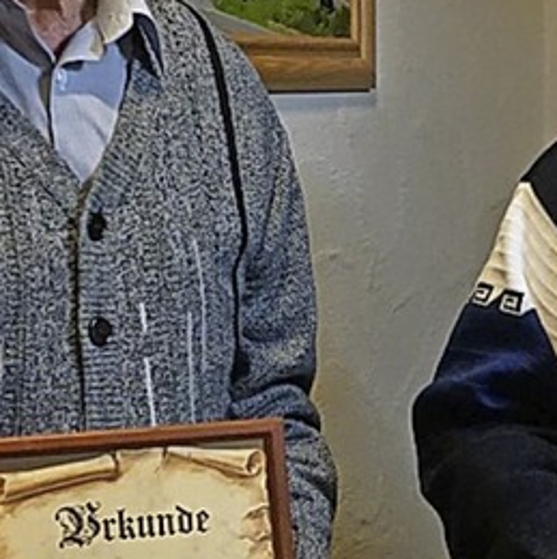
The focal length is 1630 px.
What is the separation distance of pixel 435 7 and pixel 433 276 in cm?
39

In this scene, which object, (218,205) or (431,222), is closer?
(218,205)

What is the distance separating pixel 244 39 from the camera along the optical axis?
6.16ft

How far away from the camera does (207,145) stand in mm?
1281

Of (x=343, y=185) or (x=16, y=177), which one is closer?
(x=16, y=177)

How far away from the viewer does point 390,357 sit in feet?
7.44

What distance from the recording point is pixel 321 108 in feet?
6.73

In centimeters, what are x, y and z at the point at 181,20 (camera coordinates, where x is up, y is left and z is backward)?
(21, 8, -135)

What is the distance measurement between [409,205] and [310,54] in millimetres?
379

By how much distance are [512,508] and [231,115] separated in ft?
1.32

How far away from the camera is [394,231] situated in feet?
7.40

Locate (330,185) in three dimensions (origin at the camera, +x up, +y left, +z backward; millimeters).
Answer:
(119, -66, -2083)

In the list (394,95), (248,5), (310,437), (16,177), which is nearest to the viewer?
(16,177)

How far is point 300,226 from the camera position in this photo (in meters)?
1.39

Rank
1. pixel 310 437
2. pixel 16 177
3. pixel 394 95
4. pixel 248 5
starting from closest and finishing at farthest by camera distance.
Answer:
pixel 16 177, pixel 310 437, pixel 248 5, pixel 394 95

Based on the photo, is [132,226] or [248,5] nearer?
[132,226]

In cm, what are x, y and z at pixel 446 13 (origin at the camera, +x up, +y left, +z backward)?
(39, -25, -238)

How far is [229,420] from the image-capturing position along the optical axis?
1.26 m

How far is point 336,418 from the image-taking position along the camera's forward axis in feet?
7.03

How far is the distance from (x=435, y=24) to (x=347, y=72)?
1.07ft

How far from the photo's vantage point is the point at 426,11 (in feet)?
7.61

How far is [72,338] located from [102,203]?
0.33 feet

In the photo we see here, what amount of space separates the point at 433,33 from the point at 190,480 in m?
1.34
